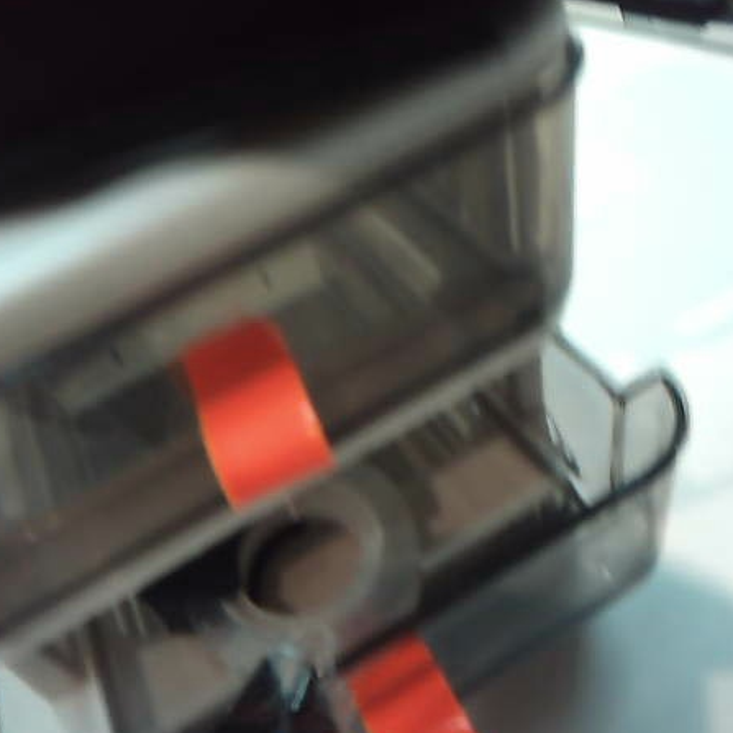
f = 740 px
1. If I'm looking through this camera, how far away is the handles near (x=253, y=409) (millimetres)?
about 108 millimetres
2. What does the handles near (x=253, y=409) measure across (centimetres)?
about 1.6 centimetres
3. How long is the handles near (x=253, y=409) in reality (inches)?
about 1.0 inches
